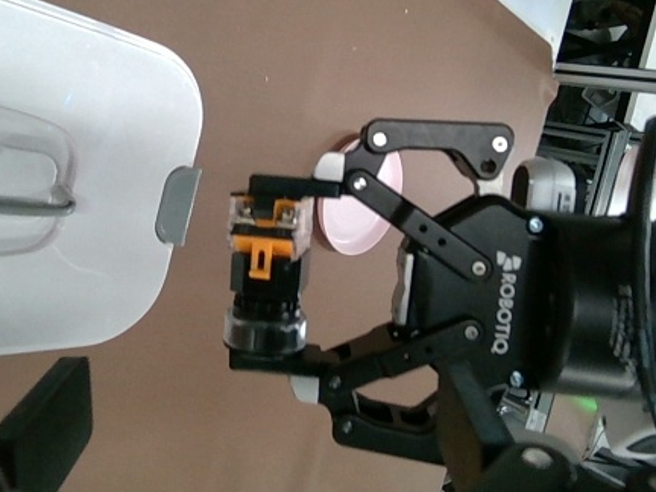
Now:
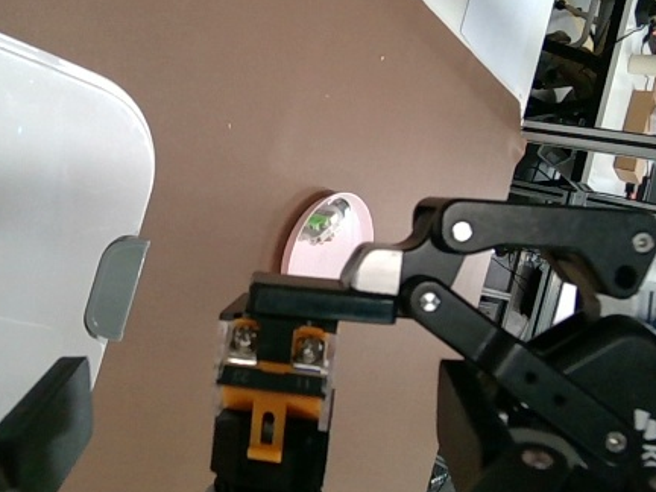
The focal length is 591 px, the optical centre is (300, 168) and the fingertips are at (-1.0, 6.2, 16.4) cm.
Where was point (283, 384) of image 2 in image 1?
[269, 233]
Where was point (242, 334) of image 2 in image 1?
[245, 206]
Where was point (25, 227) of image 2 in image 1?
[109, 158]
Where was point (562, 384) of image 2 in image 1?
[444, 233]
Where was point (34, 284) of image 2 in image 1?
[118, 200]
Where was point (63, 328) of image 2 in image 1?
[140, 234]
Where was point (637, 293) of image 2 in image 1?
[497, 177]
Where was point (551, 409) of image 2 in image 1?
[437, 248]
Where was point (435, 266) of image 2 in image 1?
[366, 162]
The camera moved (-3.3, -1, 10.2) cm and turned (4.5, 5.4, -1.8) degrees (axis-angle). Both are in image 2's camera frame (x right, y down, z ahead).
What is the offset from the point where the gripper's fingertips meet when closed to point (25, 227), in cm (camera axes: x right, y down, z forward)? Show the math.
Match in image 1: (109, 158)
Lens distortion: small
Corrected for the turn = (109, 158) rotated by (-4.5, -5.4, 1.8) degrees = (45, 198)
Parallax in y = 198 - 227 = -29 px
Pixels from centre = 198 - 168 = 30 px
Depth = (focal length * move down - pixels from centre * move ahead) / parallax = (591 * (-1) - 30 * 10.2) / (-29) = (-591 - 306) / (-29) = -897 / (-29) = 30.9 cm
Right of the camera = (x - centre x) * depth / focal length = (25 - 300) * 30.9 / 591 = -14.4 cm
Down from the camera = (y - centre y) * depth / focal length = (227 - 168) * 30.9 / 591 = 3.1 cm
From the fingertips = (right, down, depth) - fingertips = (-14.4, 3.1, 30.9) - (-1.0, 6.2, 16.4) = (-13.4, -3.1, 14.5) cm
Would closing now pinch that exact spot? no
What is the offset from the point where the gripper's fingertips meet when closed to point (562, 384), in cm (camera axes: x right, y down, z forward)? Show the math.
Match in image 1: (444, 233)
Lens distortion: small
Corrected for the turn = (444, 233) rotated by (-4.5, -5.4, 1.8) degrees = (385, 283)
Parallax in x = 385 - 562 = -177 px
Pixels from centre = 385 - 300 = 85 px
Depth = (focal length * move right - pixels from centre * move ahead) / parallax = (591 * (-3.3) - 85 * 10.2) / (-177) = (-1950.3 - 867) / (-177) = -2817.3 / (-177) = 15.9 cm
Right of the camera = (x - centre x) * depth / focal length = (562 - 300) * 15.9 / 591 = 7.0 cm
Down from the camera = (y - centre y) * depth / focal length = (384 - 168) * 15.9 / 591 = 5.8 cm
From the fingertips = (right, down, depth) - fingertips = (7.0, 5.8, 15.9) - (-1.0, 6.2, 16.4) = (8.0, -0.4, -0.5) cm
Would closing now pinch that exact spot? no
